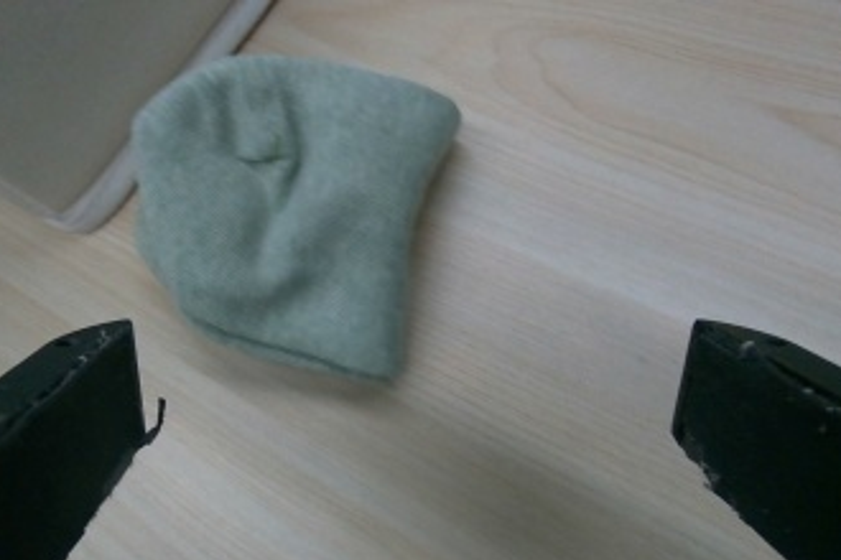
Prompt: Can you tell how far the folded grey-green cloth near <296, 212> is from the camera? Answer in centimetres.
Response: approximately 14.1 centimetres

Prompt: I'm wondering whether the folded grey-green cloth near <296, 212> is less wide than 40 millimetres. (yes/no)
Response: no

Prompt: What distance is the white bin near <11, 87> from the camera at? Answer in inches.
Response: approximately 5.8 inches

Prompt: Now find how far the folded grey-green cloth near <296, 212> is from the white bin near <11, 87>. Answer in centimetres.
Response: approximately 8.5 centimetres

